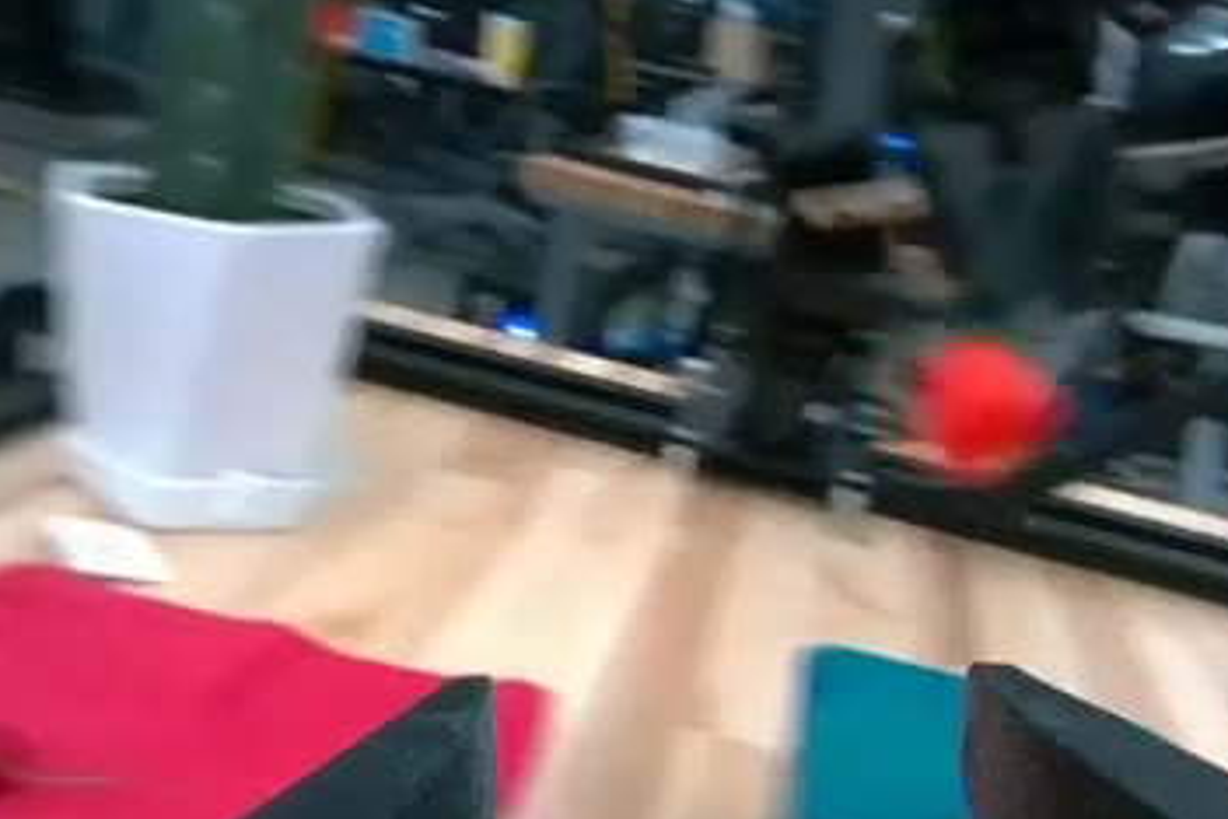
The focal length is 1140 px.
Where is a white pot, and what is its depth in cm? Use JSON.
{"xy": [208, 306], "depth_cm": 47.1}
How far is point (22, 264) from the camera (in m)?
3.477
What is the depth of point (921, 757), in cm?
40.2
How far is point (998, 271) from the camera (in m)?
0.382
